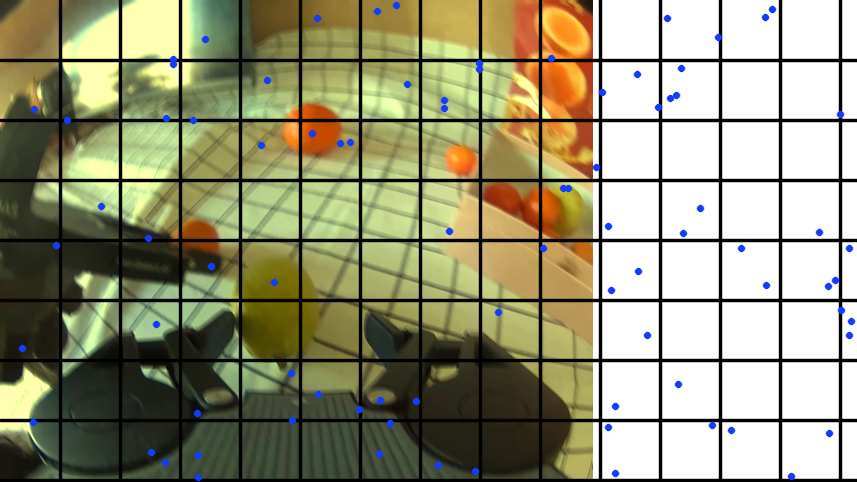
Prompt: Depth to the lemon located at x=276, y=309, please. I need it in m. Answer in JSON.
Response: {"result_m": 0.12}

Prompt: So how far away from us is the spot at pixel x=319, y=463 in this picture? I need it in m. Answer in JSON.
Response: {"result_m": 0.04}

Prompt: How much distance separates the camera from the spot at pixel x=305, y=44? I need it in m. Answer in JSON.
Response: {"result_m": 0.40}

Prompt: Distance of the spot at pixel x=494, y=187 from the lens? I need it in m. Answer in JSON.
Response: {"result_m": 0.24}

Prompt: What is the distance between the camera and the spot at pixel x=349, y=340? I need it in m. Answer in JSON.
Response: {"result_m": 0.19}

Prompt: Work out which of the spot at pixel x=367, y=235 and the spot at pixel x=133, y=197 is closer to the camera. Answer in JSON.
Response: {"result": "spot at pixel x=367, y=235"}

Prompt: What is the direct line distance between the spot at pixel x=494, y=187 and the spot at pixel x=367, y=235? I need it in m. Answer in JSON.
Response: {"result_m": 0.16}

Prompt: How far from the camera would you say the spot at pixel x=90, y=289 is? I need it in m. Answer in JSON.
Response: {"result_m": 0.23}

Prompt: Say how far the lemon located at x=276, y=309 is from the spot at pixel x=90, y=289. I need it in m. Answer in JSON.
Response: {"result_m": 0.25}

